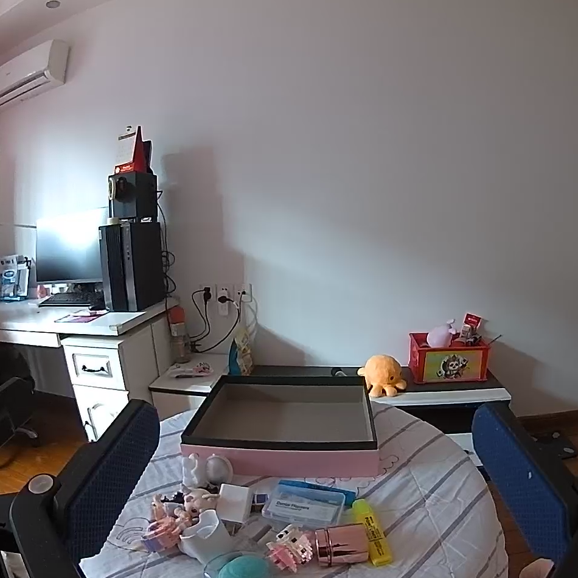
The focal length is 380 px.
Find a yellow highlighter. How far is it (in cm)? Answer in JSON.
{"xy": [375, 530], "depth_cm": 35.7}
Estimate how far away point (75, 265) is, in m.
1.601
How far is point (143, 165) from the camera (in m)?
1.439
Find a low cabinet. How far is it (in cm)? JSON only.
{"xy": [442, 396], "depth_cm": 136.1}
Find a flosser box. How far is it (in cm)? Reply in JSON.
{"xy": [305, 502], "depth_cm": 38.9}
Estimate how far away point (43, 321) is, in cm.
130.6
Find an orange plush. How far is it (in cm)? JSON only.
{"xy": [383, 372], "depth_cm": 141.8}
